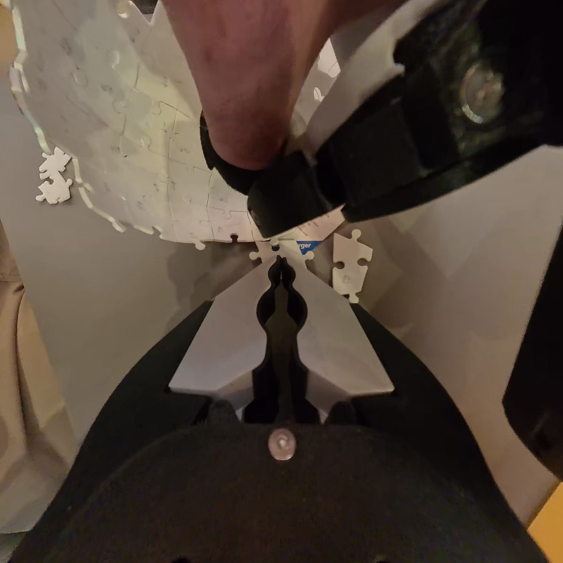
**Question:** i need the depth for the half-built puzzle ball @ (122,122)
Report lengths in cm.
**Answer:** about 11.0 centimeters

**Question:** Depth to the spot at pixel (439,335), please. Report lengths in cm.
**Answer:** about 12.9 centimeters

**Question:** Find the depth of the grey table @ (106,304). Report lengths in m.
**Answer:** about 0.176 meters

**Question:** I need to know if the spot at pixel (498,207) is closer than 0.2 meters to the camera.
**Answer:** yes

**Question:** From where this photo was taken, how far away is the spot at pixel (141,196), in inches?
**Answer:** about 4.8 inches

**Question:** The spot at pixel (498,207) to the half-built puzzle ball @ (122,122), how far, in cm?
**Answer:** about 20.6 centimeters

